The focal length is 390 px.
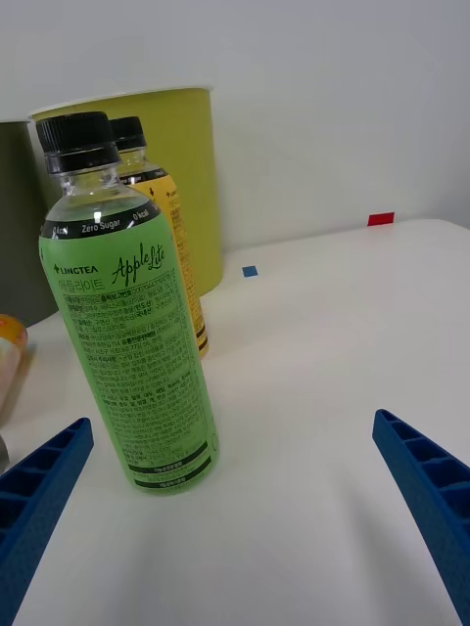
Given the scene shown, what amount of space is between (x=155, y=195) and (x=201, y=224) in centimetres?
17.4

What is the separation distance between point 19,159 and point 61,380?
0.838 ft

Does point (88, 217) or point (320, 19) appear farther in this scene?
point (320, 19)

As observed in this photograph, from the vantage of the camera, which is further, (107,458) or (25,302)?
(25,302)

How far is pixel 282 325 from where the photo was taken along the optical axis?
0.392m

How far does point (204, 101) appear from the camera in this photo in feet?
1.338

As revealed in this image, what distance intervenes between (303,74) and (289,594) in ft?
1.872

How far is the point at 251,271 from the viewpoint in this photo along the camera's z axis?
1.756ft

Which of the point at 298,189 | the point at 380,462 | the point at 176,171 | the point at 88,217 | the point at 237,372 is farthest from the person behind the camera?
the point at 298,189

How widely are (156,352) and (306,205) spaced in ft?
1.598

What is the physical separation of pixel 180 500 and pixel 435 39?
2.114 ft

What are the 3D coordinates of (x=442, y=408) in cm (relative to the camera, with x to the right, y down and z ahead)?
(14.4, 6.5, 26.3)

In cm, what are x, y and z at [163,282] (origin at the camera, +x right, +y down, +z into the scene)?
(-3.3, -1.5, 17.8)

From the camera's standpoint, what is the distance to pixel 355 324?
1.230 feet

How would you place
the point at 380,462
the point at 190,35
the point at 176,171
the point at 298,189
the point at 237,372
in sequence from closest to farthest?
the point at 380,462, the point at 237,372, the point at 176,171, the point at 190,35, the point at 298,189

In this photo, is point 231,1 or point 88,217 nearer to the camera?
point 88,217

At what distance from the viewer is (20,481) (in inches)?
4.54

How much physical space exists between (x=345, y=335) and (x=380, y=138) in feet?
1.227

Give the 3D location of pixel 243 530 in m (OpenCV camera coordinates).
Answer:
(0.005, 0.117, 0.206)

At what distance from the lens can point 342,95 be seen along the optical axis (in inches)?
21.09

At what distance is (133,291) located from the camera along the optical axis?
0.555 feet

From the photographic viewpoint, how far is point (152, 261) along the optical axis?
0.171 meters

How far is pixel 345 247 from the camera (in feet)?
1.861
